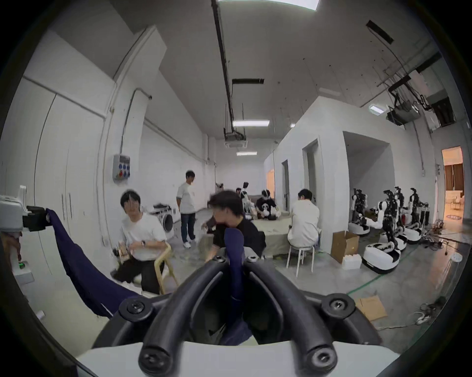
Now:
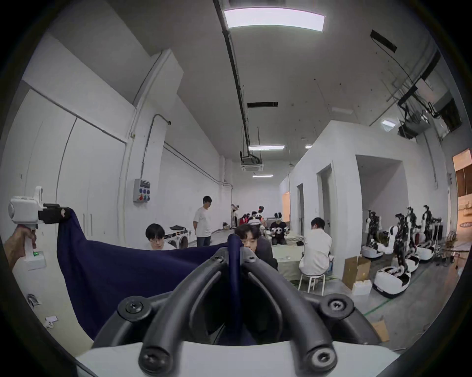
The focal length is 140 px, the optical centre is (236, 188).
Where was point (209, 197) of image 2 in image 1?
[191, 172]
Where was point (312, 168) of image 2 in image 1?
[297, 144]
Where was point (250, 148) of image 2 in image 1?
[234, 123]
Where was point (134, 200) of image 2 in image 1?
[113, 177]
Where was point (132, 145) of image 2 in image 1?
[111, 120]
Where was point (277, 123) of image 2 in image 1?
[262, 100]
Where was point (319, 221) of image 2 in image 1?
[307, 193]
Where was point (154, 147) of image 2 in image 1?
[134, 122]
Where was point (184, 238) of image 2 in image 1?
[169, 216]
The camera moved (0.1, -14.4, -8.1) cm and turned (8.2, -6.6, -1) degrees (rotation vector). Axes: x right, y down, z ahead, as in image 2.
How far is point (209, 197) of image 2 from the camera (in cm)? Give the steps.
In image 1: (191, 172)
Lens distortion: small
With the camera's turn undone = (191, 172) rotated by (-8.2, 6.6, 1) degrees = (209, 192)
Parallax in y = 192 - 197 = -5 px, too small to triangulate
Estimated depth ≈ 320.4 cm
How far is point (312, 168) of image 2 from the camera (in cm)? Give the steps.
In image 1: (297, 144)
Lens distortion: too large to triangulate
Estimated depth ≈ 350.5 cm
